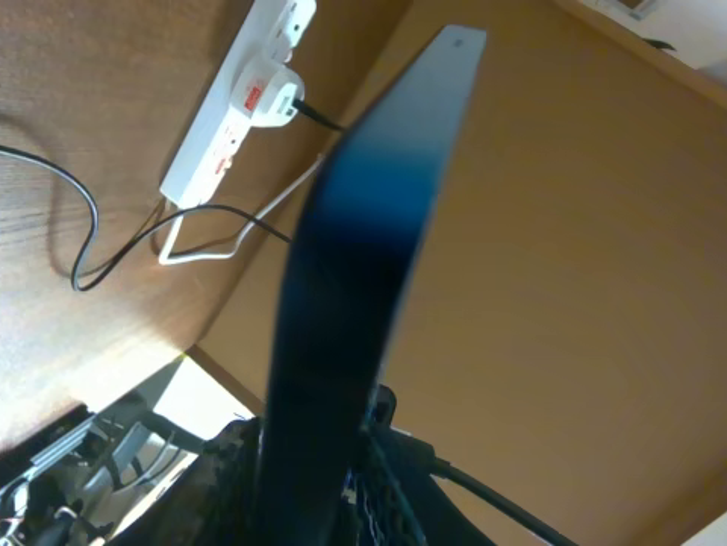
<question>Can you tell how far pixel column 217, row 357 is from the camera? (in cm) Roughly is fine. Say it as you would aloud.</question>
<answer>Ninety-one centimetres</answer>
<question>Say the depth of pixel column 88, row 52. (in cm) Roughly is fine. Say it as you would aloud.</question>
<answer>Twenty-six centimetres</answer>
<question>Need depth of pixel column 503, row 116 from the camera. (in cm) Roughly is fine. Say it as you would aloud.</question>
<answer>Seventy-one centimetres</answer>
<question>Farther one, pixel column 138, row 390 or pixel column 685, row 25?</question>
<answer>Pixel column 138, row 390</answer>
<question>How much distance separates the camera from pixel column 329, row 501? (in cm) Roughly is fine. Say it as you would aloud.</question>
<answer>Seven centimetres</answer>
